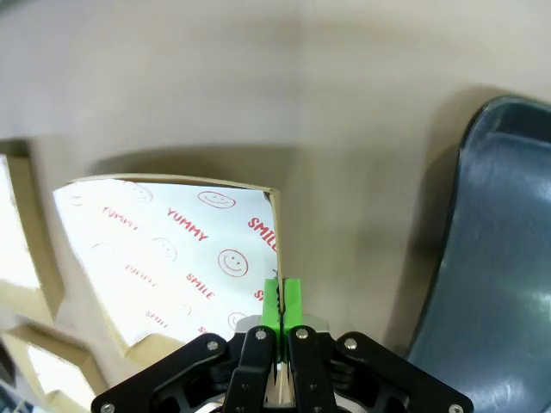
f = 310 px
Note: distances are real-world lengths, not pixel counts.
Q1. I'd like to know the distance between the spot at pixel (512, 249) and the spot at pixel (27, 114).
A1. about 0.338 metres

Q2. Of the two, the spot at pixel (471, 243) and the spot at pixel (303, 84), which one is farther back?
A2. the spot at pixel (471, 243)

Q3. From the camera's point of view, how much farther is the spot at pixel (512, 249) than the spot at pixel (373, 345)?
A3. about 0.066 metres

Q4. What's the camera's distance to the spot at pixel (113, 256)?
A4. about 0.155 metres

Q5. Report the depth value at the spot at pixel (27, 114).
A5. about 0.160 metres

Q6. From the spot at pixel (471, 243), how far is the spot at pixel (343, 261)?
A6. about 0.079 metres

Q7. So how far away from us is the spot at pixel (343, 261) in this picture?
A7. about 0.173 metres

